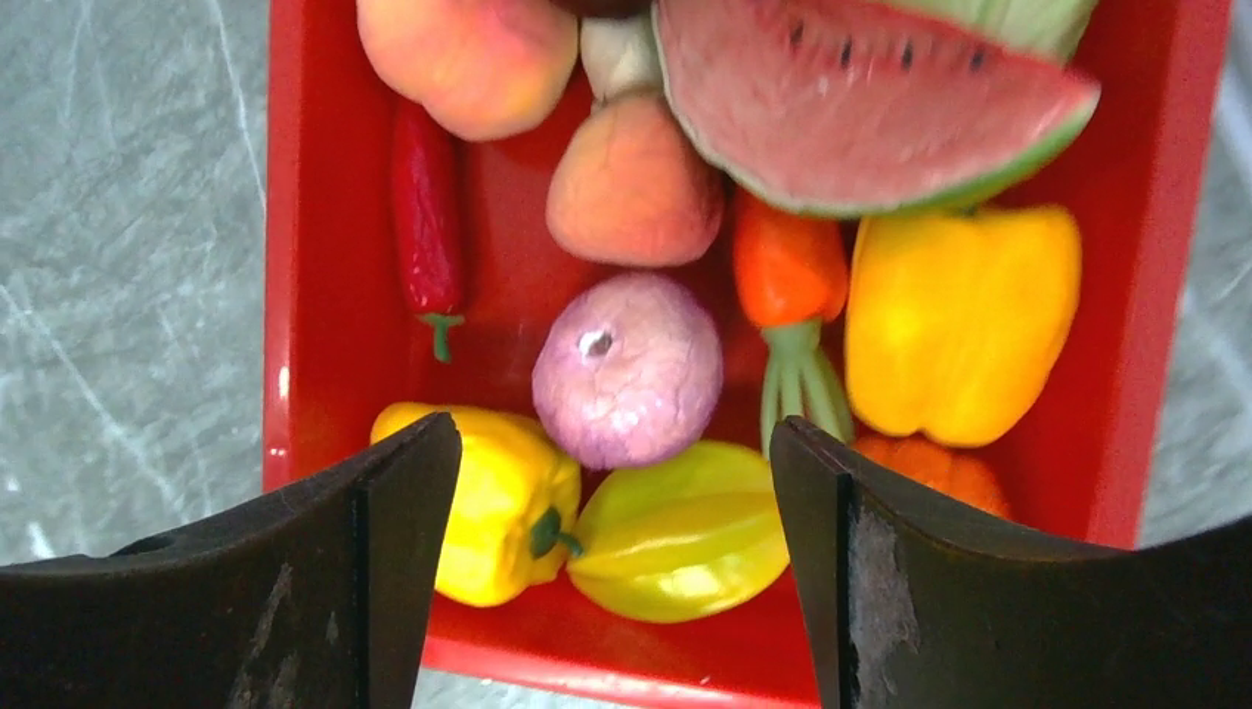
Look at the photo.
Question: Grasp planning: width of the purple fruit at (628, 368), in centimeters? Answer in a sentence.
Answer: The purple fruit at (628, 368) is approximately 7.1 centimeters in width.

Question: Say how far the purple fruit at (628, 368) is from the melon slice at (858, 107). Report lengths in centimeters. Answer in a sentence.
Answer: A straight line from the purple fruit at (628, 368) to the melon slice at (858, 107) would be 10.9 centimeters long.

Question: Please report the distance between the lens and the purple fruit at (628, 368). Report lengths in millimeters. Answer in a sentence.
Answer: From the lens, the purple fruit at (628, 368) is about 224 millimeters away.

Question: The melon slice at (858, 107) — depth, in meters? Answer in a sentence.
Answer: In camera coordinates, the melon slice at (858, 107) has a depth of 0.168 meters.

